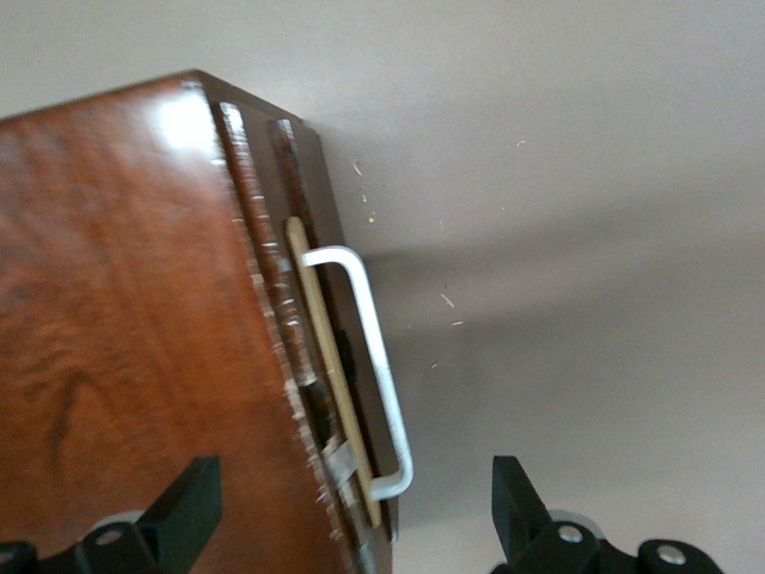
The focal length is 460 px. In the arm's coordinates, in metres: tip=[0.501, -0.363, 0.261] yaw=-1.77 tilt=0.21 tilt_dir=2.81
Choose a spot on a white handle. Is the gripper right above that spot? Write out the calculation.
White handle: pixel (386, 487)
Going straight down, the gripper lands at: (372, 348)
Offset right in the image ≈ 0.007 m
Offset up in the image ≈ -0.088 m
Image right, in the arm's axes = (cos(yaw), sin(yaw)) = (cos(-1.77), sin(-1.77)) = (-0.198, -0.980)
Image up, in the arm's axes = (-sin(yaw), cos(yaw)) = (0.980, -0.198)
Move = offset right · image right + offset up · image up = 0.007 · (-0.198, -0.980) + (-0.088) · (0.980, -0.198) = (-0.088, 0.011) m
Goal = tip + move = (0.501, -0.363) + (-0.088, 0.011) = (0.413, -0.352) m
Length of the move = √((-0.088)² + 0.011²) = 0.089 m
Lined up (within 0.02 m)? 0.089 ≥ 0.02, so no
